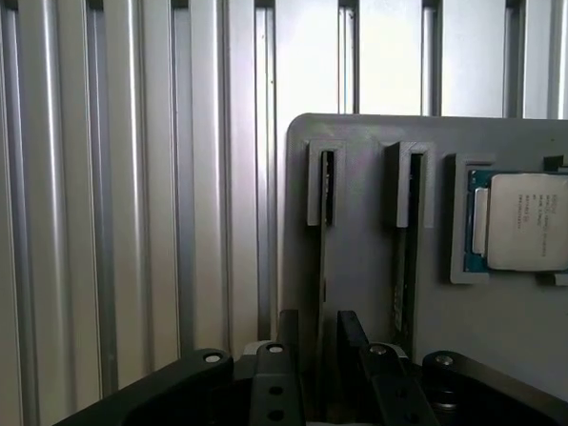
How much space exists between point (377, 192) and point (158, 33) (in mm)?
128

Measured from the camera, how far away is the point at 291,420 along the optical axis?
7.4cm

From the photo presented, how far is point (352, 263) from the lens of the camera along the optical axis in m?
0.175

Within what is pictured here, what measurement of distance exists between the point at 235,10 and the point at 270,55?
0.026m

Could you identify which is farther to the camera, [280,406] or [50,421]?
[50,421]

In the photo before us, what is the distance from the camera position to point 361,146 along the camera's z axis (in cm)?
17.3

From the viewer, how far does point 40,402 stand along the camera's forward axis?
0.185 meters

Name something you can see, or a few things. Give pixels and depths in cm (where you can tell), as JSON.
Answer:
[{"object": "processor", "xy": [527, 219], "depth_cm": 15.9}, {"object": "ram", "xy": [323, 258]}, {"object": "holder", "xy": [365, 268], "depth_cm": 17.5}]

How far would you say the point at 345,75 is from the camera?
180 mm

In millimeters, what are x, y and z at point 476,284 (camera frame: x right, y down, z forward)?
(91, 34, 175)

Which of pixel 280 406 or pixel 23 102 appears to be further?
pixel 23 102

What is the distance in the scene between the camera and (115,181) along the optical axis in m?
0.181

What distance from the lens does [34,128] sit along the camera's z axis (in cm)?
18.0

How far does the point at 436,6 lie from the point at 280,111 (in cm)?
9.1

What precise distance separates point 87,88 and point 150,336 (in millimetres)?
124

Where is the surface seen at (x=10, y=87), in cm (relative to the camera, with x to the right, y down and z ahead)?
(-13.2, -6.1, 18.0)

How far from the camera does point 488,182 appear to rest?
0.161 metres
